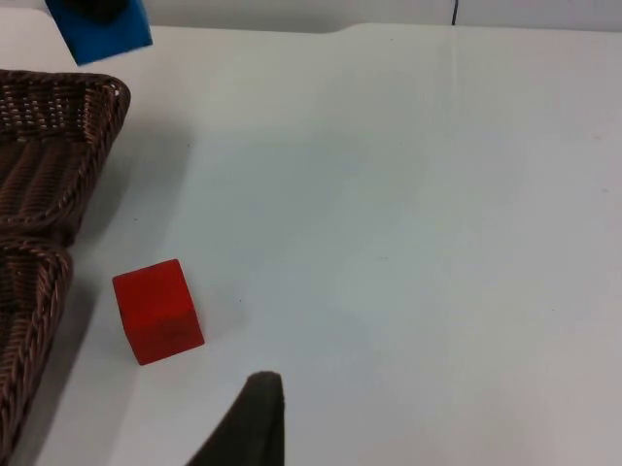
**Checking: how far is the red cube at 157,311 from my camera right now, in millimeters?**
~401 millimeters

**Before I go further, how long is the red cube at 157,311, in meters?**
~0.07 meters

